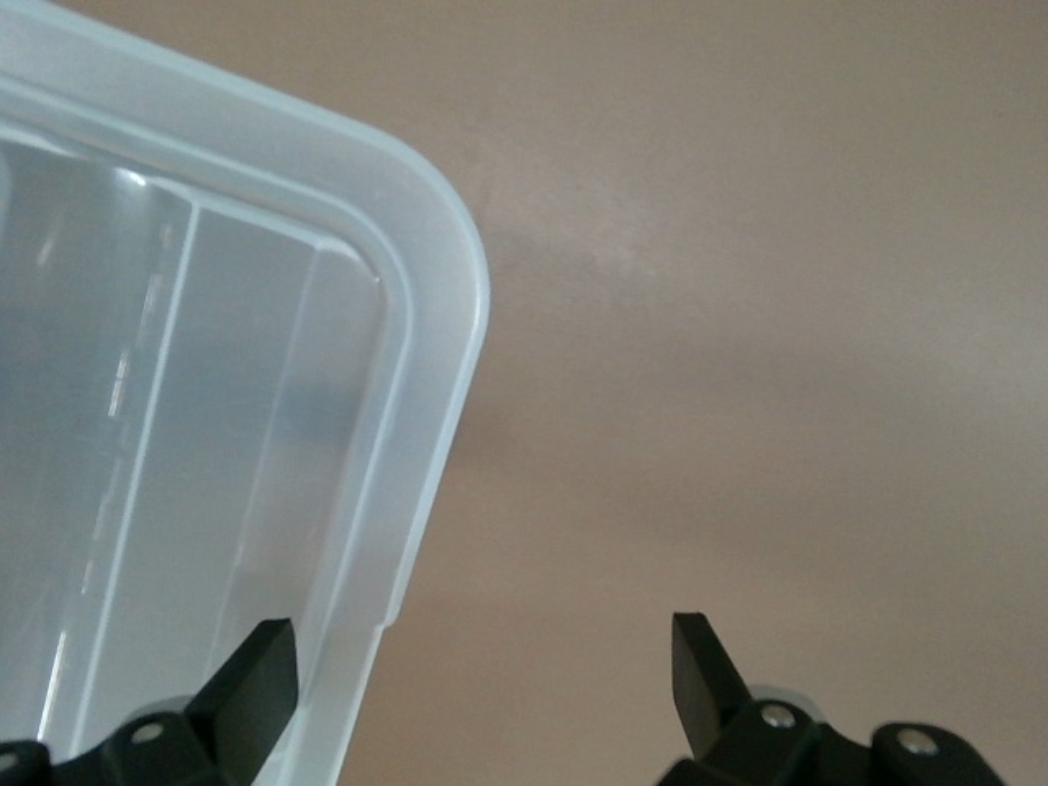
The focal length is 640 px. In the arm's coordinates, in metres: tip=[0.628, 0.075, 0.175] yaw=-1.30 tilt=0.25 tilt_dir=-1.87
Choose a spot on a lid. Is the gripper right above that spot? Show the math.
Lid: pixel (246, 282)
Where the gripper would land: (434, 433)
Error right in the picture ≈ -0.076 m
Error up in the picture ≈ 0.080 m
Picture right, in the arm's axes = (cos(yaw), sin(yaw)) = (cos(-1.30), sin(-1.30)) = (0.267, -0.964)
Picture up, in the arm's axes = (-sin(yaw), cos(yaw)) = (0.964, 0.267)
Move = error right × picture right + error up × picture up = -0.076 × (0.267, -0.964) + 0.080 × (0.964, 0.267) = (0.057, 0.095) m
New position = tip + move = (0.628, 0.075) + (0.057, 0.095) = (0.685, 0.170) m
Distance to move = √(0.057² + 0.095²) = 0.111 m
Lined up (within 0.02 m)? 0.111 ≥ 0.02, so no
